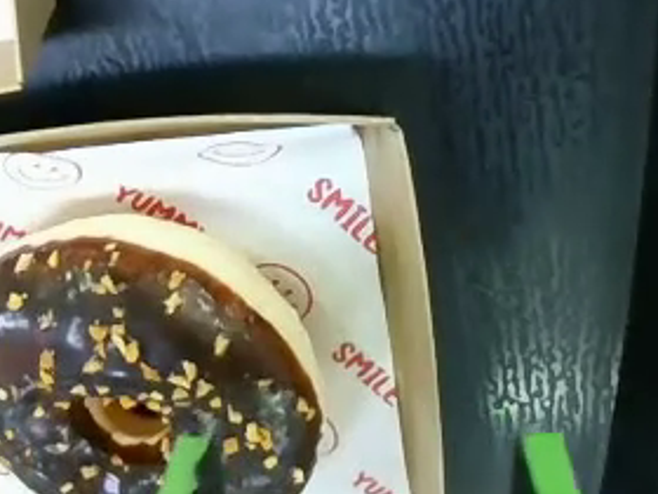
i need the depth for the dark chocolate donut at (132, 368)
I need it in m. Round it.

0.16

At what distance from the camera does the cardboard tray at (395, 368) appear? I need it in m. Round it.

0.19

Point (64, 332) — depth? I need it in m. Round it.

0.16

